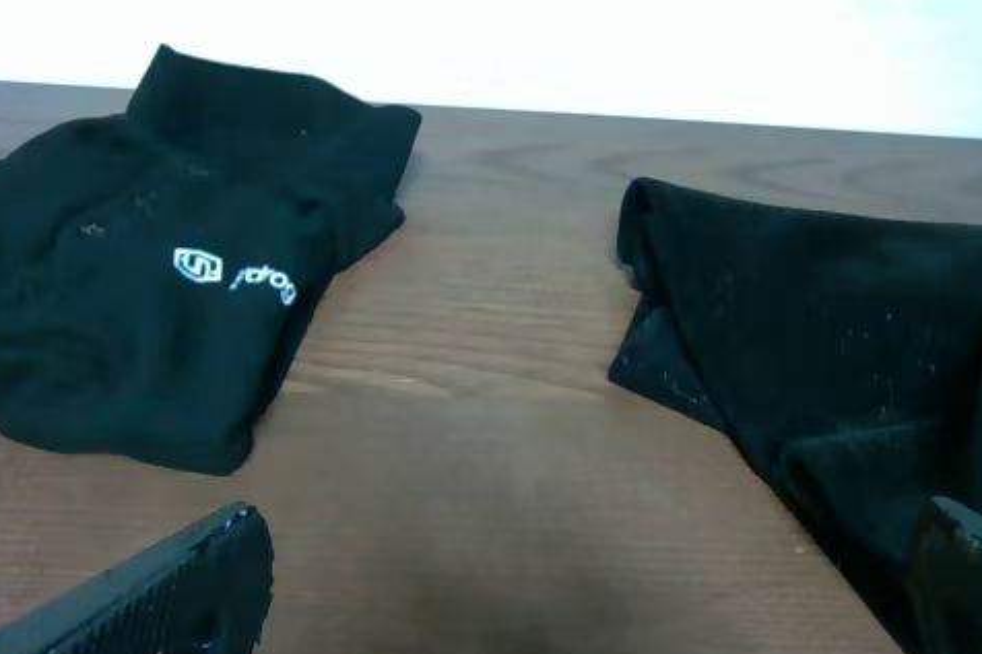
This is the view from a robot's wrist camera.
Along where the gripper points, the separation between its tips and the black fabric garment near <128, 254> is 22.9 cm.
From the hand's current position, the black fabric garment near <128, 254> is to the left.
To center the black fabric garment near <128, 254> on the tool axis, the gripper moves 21.9 cm to the left and 5.1 cm down.
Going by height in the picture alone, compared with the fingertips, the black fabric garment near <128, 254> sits higher.
